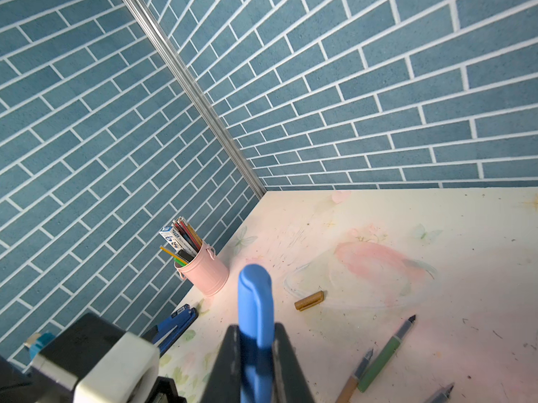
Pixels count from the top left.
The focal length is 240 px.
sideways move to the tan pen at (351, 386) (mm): right: 132
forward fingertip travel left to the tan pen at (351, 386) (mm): 120
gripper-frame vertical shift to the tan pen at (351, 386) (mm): down: 265
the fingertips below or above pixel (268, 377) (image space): above
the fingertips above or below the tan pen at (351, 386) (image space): above
